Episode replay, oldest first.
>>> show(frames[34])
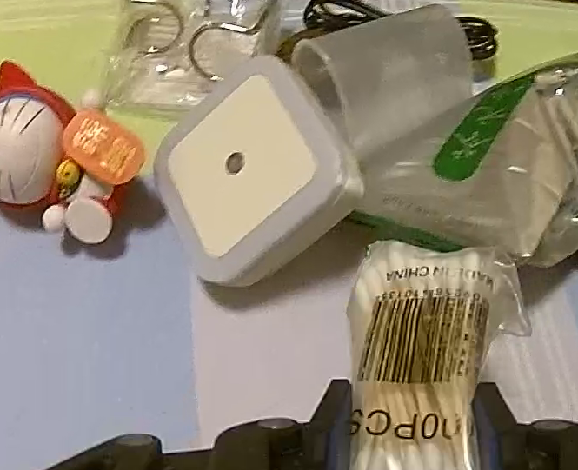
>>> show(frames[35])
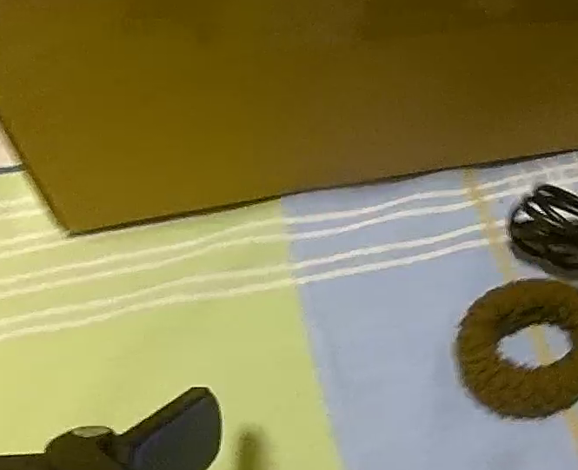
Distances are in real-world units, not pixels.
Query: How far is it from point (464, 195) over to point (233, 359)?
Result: Around 98mm.
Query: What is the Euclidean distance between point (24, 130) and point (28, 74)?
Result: Somewhere around 22mm.
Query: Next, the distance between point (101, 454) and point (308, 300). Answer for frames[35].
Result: roughly 117mm
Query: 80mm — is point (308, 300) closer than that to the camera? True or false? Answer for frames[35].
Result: False.
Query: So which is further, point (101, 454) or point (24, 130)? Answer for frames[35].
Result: Point (24, 130) sits farther back.
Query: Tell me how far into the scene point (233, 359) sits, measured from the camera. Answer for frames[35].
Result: Close to 196mm.
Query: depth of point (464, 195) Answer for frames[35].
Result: About 224mm.
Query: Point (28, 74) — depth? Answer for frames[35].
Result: That's 161mm.
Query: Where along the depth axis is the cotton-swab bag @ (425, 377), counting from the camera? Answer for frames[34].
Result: The cotton-swab bag @ (425, 377) sits about 138mm away.
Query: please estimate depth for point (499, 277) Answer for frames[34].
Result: Roughly 156mm.
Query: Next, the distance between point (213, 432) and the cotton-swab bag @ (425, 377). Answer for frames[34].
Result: Best guess: 92mm.
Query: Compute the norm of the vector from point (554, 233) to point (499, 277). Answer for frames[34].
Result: Just about 75mm.
